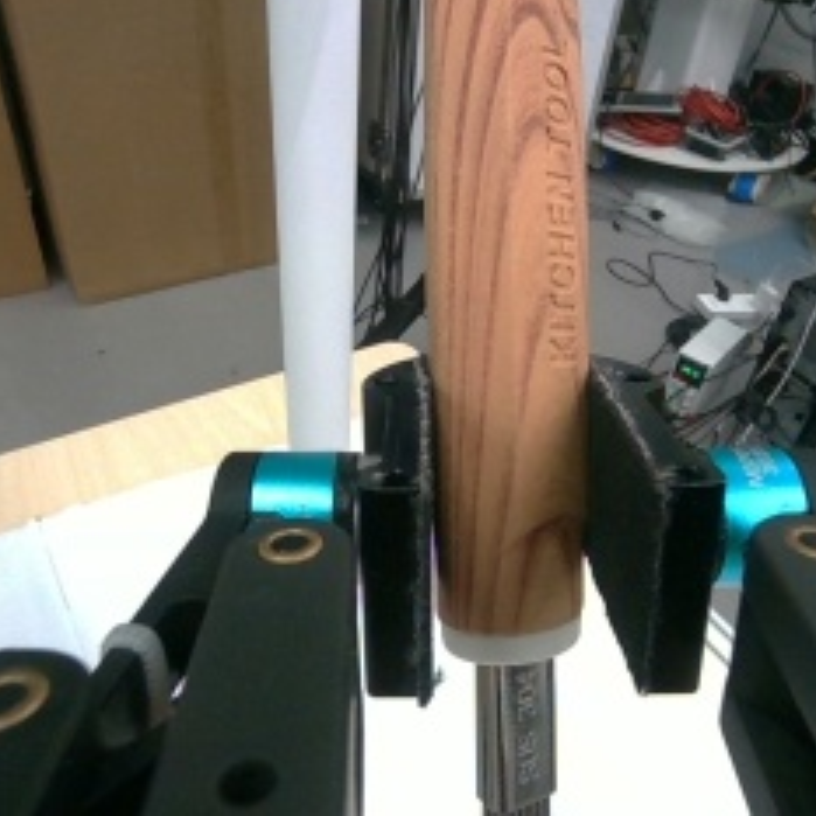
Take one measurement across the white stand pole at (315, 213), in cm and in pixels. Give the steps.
Physical size ≈ 1.8 cm
Edges: (278, 213), (355, 213)
Size in pixels = 355 - 278 = 77 px
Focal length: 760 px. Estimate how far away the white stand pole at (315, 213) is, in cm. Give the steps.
Depth = focal length * physical size / size in pixels = 760 * 1.8 / 77 = 17.8 cm
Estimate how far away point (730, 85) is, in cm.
284.2
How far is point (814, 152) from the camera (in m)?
2.855
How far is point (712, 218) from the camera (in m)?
2.567
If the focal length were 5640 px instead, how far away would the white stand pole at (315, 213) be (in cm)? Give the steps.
Depth = focal length * physical size / size in pixels = 5640 * 1.8 / 77 = 131.8 cm
